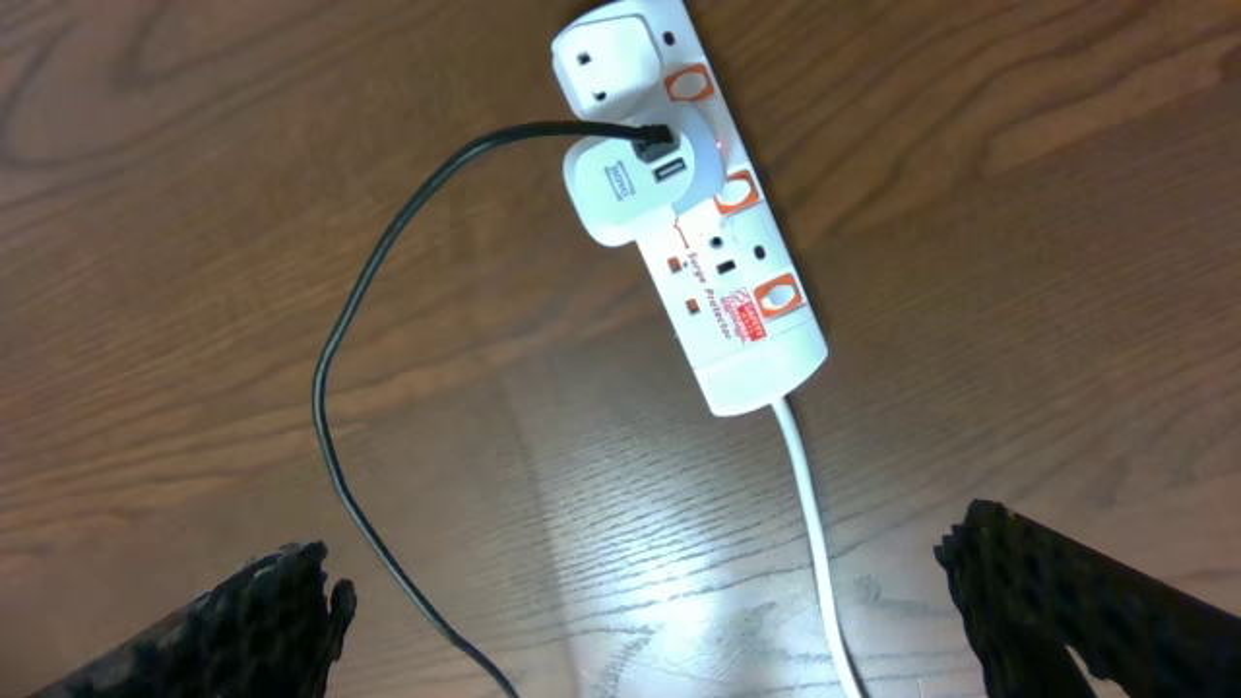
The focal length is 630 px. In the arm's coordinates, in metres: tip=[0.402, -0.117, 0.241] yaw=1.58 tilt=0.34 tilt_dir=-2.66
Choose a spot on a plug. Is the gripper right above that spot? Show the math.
Plug: at (635, 181)
Spot straight below the gripper: (689, 358)
Error right in the picture ≈ -0.022 m
Error up in the picture ≈ 0.082 m
Picture right, in the arm's axes = (cos(yaw), sin(yaw)) = (cos(1.58), sin(1.58)) = (-0.009, 1.000)
Picture up, in the arm's axes = (-sin(yaw), cos(yaw)) = (-1.000, -0.009)
Move = error right × picture right + error up × picture up = -0.022 × (-0.009, 1.000) + 0.082 × (-1.000, -0.009) = (-0.082, -0.023) m
Goal = tip + move = (0.402, -0.117) + (-0.082, -0.023) = (0.320, -0.140) m
Length of the move = √((-0.082)² + (-0.023)²) = 0.085 m
Lined up (within 0.02 m)? 0.085 ≥ 0.02, so no
